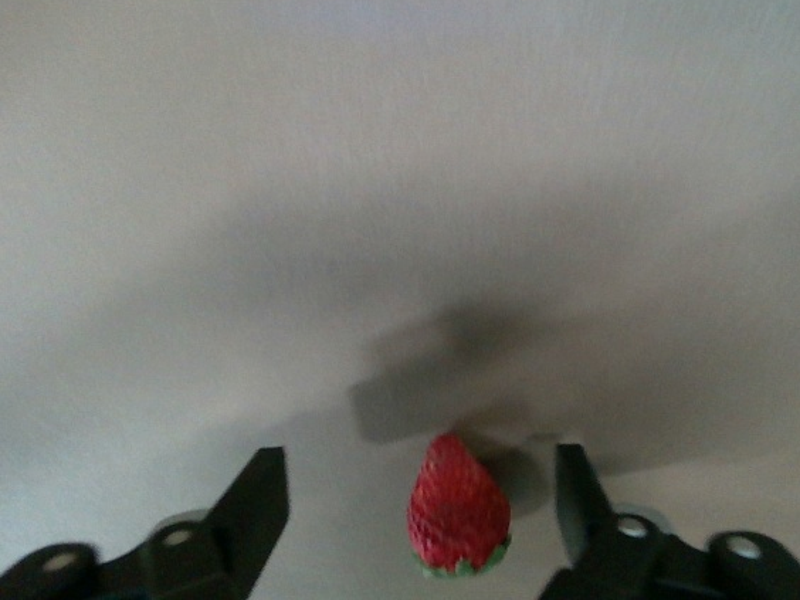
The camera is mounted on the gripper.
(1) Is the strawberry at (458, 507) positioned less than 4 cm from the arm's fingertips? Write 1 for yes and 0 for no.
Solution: 1
